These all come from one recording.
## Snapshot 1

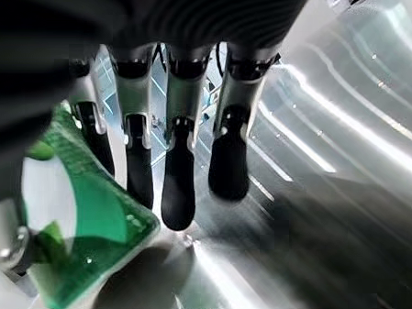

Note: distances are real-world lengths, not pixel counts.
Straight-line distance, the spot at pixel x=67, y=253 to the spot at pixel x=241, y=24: 95 mm.
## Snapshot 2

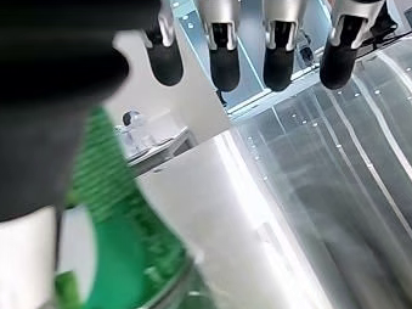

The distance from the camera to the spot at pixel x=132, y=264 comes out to 183 mm.
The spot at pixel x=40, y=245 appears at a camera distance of 73 mm.
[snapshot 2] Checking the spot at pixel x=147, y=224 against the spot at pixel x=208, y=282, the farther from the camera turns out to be the spot at pixel x=208, y=282.
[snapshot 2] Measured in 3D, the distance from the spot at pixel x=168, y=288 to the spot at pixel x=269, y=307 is 53 mm.
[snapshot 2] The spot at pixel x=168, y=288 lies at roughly 193 mm from the camera.
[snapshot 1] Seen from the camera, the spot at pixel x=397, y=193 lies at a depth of 189 mm.
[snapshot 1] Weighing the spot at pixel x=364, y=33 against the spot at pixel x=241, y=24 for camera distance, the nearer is the spot at pixel x=241, y=24.
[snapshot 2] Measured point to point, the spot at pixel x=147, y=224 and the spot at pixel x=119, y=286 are 30 mm apart.
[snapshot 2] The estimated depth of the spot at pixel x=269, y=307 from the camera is 198 mm.
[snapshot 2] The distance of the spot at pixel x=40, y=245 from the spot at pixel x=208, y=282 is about 163 mm.
